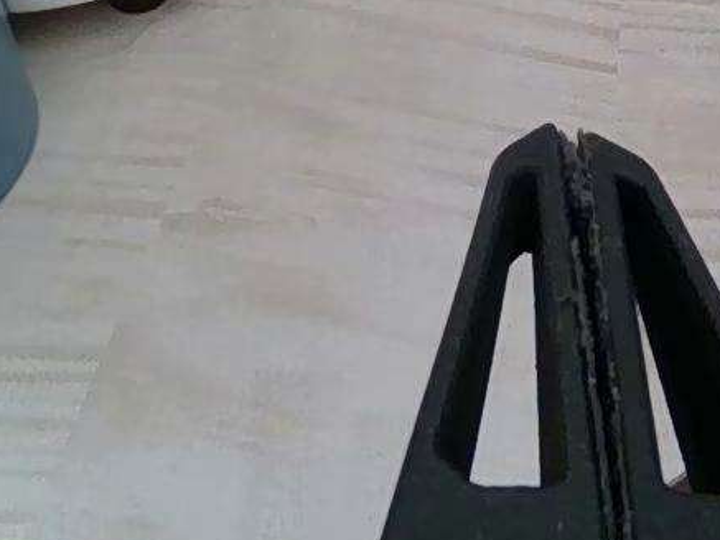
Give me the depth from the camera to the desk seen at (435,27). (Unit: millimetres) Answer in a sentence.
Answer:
In camera coordinates, the desk seen at (435,27) has a depth of 353 mm.
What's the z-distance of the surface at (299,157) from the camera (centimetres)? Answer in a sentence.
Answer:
Seen from the camera, the surface at (299,157) lies at a depth of 31.9 cm.
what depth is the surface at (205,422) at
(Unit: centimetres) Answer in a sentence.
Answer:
Along the camera's viewing axis, the surface at (205,422) is 26.9 cm out.
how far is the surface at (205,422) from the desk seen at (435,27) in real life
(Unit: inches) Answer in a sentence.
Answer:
The distance from the desk seen at (435,27) to the surface at (205,422) is 6.2 in.
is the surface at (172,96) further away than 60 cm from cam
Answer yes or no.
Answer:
no
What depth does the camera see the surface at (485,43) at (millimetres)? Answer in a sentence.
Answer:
The surface at (485,43) lies at roughly 343 mm from the camera.
